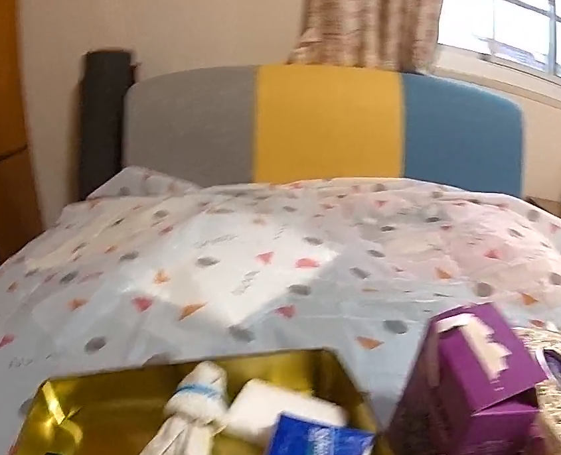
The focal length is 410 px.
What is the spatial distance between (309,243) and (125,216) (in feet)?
1.455

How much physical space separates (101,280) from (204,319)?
19.0 cm

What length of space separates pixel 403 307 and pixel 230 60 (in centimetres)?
103.1

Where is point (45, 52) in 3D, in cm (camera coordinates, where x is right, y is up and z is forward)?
(-82.5, 72.0, 124.9)

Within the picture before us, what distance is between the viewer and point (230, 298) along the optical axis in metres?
0.520

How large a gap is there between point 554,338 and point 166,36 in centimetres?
134.1

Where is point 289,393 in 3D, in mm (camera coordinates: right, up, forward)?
(9, -145, 336)

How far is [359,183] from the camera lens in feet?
3.397

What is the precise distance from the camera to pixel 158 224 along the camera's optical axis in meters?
0.782

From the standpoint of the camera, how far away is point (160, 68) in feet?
4.182

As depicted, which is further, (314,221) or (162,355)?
(314,221)

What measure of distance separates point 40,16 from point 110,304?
133.6cm

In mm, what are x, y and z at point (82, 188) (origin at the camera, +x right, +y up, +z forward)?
(-623, 155, 1207)

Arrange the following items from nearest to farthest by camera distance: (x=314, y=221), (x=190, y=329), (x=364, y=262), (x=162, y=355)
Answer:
(x=162, y=355), (x=190, y=329), (x=364, y=262), (x=314, y=221)

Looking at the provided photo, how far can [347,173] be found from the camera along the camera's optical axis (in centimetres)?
105.9

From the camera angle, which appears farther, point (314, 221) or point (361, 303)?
point (314, 221)

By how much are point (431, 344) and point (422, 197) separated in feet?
2.275

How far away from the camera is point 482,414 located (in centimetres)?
20.4

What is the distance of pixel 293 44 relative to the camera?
1.235 metres

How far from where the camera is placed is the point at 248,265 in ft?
1.992

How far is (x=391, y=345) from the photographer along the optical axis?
0.460m

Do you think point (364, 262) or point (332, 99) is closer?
point (364, 262)

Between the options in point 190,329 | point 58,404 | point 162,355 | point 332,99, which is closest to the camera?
point 58,404
